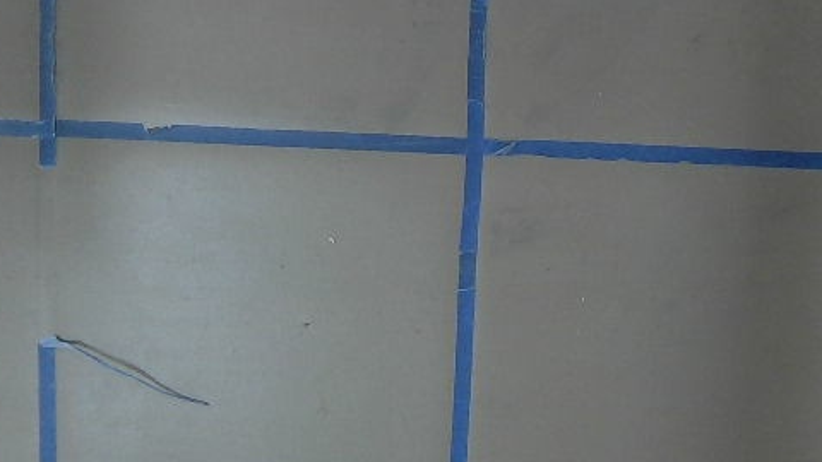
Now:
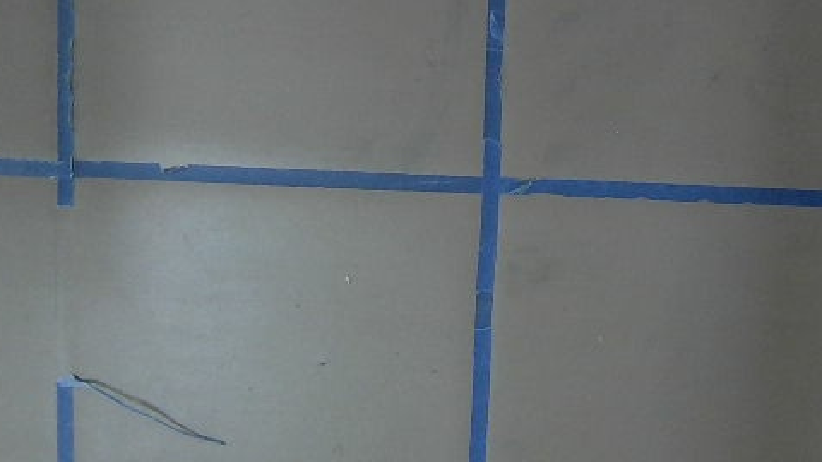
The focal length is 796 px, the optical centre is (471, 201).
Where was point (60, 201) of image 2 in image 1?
[43, 160]
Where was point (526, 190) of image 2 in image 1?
[509, 151]
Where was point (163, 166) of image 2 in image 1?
[147, 126]
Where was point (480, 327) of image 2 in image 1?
[463, 288]
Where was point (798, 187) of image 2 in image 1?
[777, 148]
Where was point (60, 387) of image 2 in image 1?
[43, 348]
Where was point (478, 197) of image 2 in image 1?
[462, 158]
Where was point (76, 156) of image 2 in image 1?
[58, 116]
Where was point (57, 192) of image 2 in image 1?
[39, 152]
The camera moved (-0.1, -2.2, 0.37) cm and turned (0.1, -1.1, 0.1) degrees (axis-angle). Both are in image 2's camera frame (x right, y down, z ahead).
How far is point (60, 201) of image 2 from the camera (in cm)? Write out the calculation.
Match in image 1: (43, 160)
Lens distortion: small
Without the rotation = (43, 160) rotated by (-0.1, 1.1, -0.1) degrees = (62, 163)
Parallax in y = 163 − 201 = -38 px
Pixels from centre = 163 − 201 = -38 px
Depth = (focal length × move down − pixels from centre × move ahead) / parallax = (796 × (-2.2) − (-38) × 0.37) / (-38) = (-1751.2 − (-14.06)) / (-38) = -1737.14 / (-38) = 45.7 cm
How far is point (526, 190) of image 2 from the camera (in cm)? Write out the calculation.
Match in image 1: (509, 151)
Lens distortion: small
Without the rotation = (509, 151) rotated by (-0.1, 1.1, -0.1) degrees = (524, 152)
Parallax in y = 152 − 190 = -38 px
Pixels from centre = 152 − 201 = -49 px
Depth = (focal length × move down − pixels from centre × move ahead) / parallax = (796 × (-2.2) − (-49) × 0.37) / (-38) = (-1751.2 − (-18.13)) / (-38) = -1733.07 / (-38) = 45.6 cm
